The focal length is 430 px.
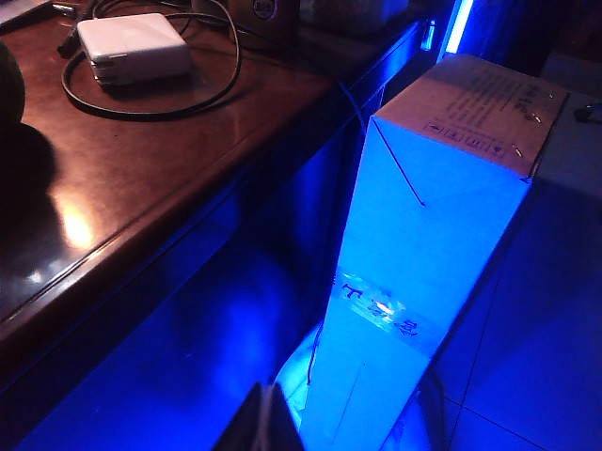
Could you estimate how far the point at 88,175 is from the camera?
277 mm

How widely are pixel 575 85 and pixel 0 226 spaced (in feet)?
8.719

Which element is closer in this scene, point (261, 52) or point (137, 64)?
point (137, 64)

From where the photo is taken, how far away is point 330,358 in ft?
1.667

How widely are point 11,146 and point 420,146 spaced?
11.04 inches

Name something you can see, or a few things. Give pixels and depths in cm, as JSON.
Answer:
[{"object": "white charger", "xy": [131, 48], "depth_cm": 35.6}, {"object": "cardboard box", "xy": [442, 225], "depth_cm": 32.0}]

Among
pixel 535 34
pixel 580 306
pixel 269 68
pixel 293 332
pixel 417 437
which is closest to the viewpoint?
pixel 269 68

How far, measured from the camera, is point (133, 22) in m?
0.393

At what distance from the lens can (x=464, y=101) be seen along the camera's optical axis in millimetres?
331

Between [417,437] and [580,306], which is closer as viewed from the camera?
[417,437]

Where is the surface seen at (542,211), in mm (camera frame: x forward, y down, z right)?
(1559, -45, 855)

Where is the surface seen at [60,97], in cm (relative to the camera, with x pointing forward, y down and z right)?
(34.6, -10.2, -19.8)

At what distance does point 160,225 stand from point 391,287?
215mm

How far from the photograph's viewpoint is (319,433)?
638mm

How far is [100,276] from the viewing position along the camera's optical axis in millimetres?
226

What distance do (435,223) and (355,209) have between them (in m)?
0.069

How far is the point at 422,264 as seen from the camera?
1.149 ft

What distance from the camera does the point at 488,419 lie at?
1001 millimetres
